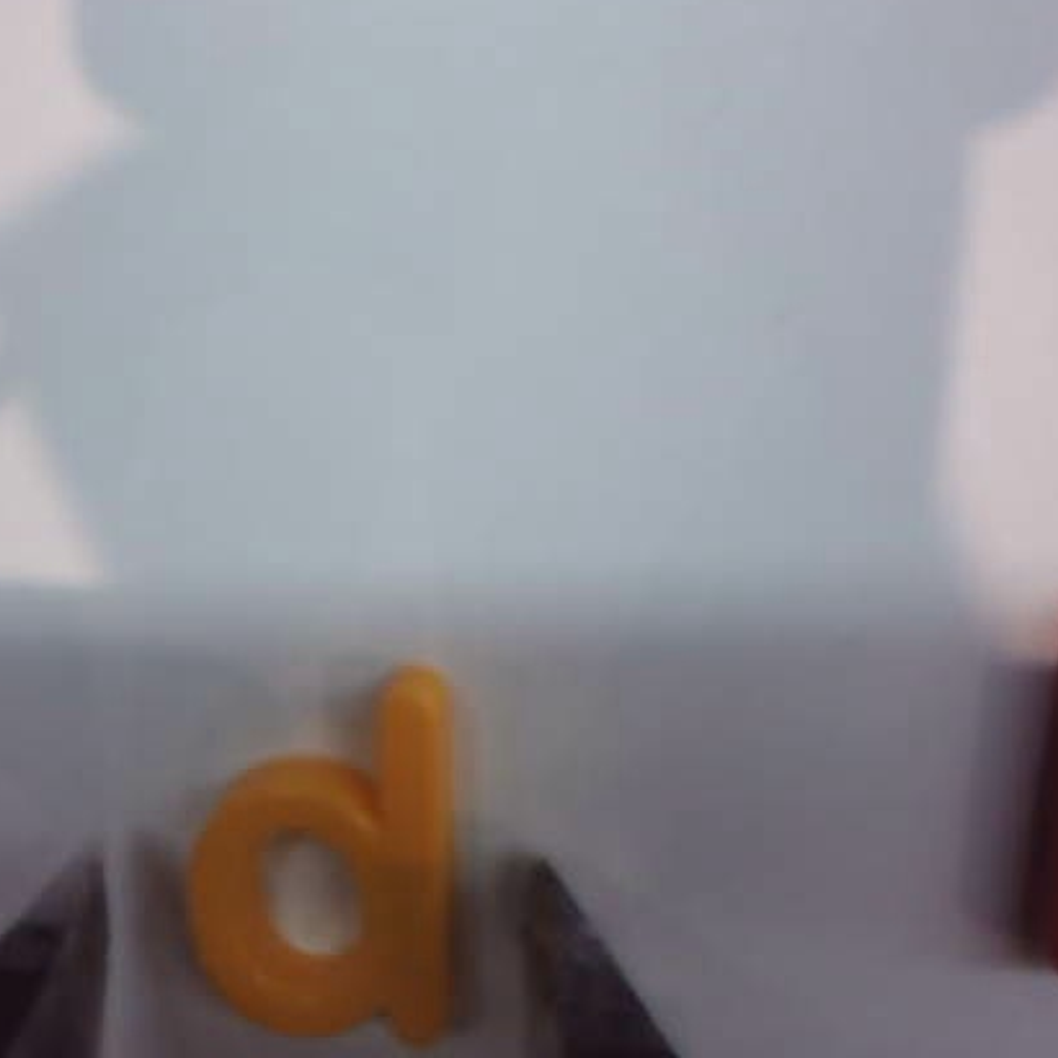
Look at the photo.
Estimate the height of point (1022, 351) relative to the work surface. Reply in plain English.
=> Relative to the work surface, the height of point (1022, 351) is 0.000 meters.
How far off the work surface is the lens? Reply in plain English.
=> The lens's height over the work surface is 0.087 meters.
